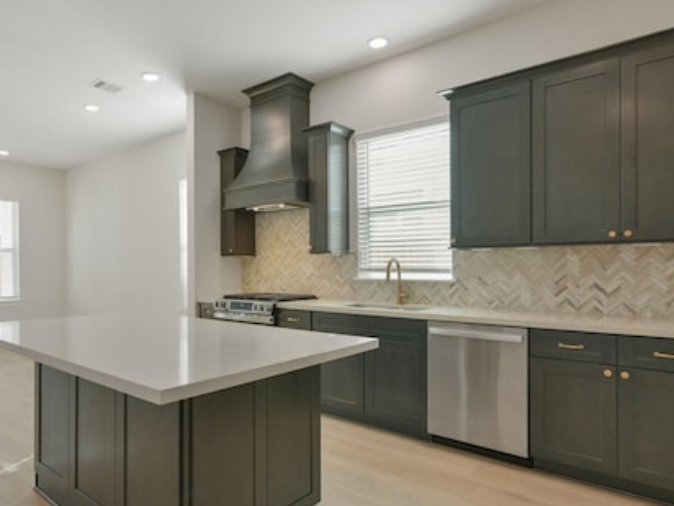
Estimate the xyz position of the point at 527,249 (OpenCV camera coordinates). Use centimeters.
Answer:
(136, -2, 348)

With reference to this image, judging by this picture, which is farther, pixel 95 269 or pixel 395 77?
pixel 95 269

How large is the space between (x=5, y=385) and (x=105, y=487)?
3.58 meters

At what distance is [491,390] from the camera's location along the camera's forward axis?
3.01m

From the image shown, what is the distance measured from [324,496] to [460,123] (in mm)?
2677

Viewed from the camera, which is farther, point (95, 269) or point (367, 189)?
point (95, 269)

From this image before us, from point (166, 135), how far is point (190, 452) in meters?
5.63

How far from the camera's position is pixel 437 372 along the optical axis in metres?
3.21

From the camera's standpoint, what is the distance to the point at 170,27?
345 centimetres

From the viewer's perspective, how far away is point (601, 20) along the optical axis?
328 cm

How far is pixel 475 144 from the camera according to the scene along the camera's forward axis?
11.2ft

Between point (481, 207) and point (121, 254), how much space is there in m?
5.69

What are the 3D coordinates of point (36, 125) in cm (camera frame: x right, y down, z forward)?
(-389, -165, 554)

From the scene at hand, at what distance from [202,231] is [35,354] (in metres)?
3.15

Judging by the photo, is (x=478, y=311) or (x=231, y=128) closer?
(x=478, y=311)

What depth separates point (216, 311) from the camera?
4.38 metres

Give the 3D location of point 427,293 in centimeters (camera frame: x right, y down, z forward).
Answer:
(75, 35, 395)

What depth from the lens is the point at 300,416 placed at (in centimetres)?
205

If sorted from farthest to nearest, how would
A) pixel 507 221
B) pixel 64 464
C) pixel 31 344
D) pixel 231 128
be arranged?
pixel 231 128 > pixel 507 221 > pixel 64 464 > pixel 31 344

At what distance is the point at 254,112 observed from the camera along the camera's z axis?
15.6 feet

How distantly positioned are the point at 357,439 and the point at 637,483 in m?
1.64

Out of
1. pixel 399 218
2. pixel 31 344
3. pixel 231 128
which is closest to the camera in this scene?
pixel 31 344

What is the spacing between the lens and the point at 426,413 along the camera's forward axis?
10.7 ft
